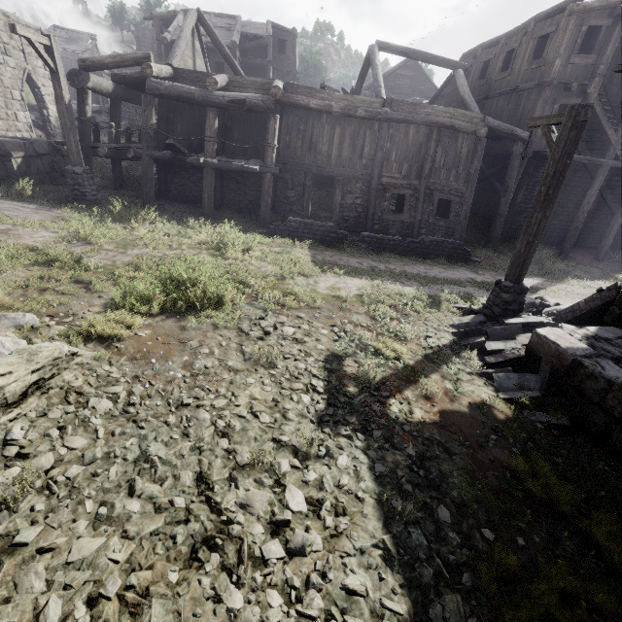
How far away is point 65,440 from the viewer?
3.29 m

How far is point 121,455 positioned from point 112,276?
4.58 metres

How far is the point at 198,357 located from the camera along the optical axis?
4.72m

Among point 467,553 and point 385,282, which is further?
point 385,282

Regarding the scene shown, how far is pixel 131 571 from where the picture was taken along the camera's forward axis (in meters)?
2.48

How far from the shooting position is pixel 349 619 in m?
2.40

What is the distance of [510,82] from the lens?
1636 cm

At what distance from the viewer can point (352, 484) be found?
136 inches

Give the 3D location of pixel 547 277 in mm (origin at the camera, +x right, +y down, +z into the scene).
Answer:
(9750, -1381, 12812)

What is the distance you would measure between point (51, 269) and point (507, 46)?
76.4 ft

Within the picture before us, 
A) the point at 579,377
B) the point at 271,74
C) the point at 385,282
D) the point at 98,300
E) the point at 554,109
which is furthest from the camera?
the point at 271,74

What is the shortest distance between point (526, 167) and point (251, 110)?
15721 millimetres

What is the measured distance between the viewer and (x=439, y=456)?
4016mm

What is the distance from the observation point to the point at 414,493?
3479 millimetres

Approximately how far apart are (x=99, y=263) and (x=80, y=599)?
6.42 meters

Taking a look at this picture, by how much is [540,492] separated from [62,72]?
15.5m

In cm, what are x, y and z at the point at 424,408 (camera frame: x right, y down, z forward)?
(173, 149, 475)

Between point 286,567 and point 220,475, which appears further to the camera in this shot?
point 220,475

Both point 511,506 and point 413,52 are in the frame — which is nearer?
point 511,506

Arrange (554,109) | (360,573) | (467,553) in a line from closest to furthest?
(360,573), (467,553), (554,109)

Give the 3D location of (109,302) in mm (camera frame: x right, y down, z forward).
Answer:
(-3665, -150, 5652)

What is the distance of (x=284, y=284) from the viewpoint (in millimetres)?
7965

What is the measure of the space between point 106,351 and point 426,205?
15.3 m
